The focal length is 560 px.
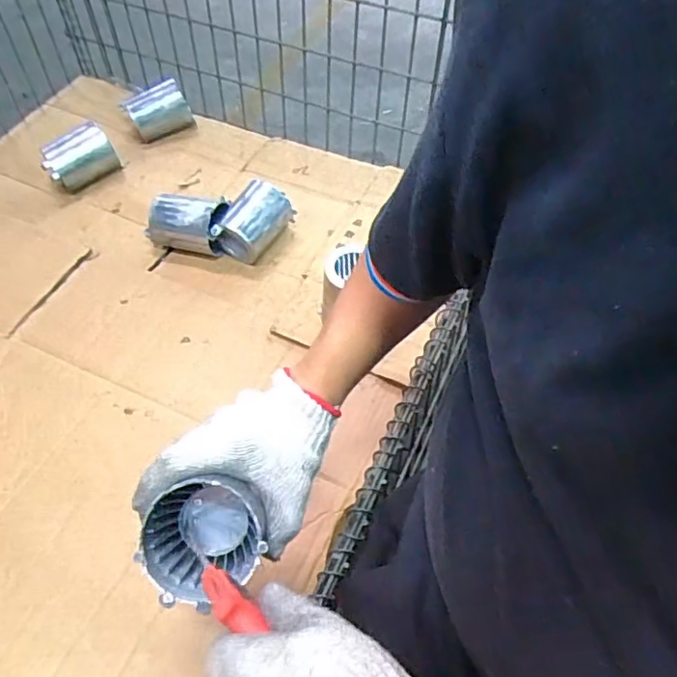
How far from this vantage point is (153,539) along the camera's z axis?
17.64 inches

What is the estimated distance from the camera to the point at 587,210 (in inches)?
8.53

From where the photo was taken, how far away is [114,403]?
0.78 m

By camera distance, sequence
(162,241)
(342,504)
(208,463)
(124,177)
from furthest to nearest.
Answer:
(124,177)
(162,241)
(342,504)
(208,463)

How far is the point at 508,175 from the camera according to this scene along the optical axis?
9.70 inches

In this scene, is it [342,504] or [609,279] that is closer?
[609,279]

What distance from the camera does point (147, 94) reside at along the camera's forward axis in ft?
3.64

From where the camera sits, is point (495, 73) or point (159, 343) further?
point (159, 343)

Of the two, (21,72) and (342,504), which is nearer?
(342,504)

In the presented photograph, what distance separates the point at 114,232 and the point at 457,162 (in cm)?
86.5

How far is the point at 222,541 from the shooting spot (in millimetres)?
475

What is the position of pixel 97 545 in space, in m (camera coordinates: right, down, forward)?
(-0.286, 0.246, 0.668)

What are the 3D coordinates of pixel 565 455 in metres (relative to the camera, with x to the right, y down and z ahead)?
(0.097, 0.050, 0.239)

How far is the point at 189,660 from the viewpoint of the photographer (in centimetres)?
58.9

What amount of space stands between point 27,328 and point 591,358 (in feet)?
2.79

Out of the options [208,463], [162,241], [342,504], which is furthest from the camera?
[162,241]

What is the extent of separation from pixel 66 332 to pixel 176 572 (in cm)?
53.5

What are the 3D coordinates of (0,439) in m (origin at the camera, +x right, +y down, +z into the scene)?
(-0.450, 0.134, 0.748)

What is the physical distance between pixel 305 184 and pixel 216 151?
0.22 m

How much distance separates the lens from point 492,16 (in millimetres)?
227

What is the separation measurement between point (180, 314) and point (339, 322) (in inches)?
18.58

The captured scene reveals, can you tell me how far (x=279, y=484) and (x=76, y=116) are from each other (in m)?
1.07

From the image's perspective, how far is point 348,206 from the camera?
3.390ft
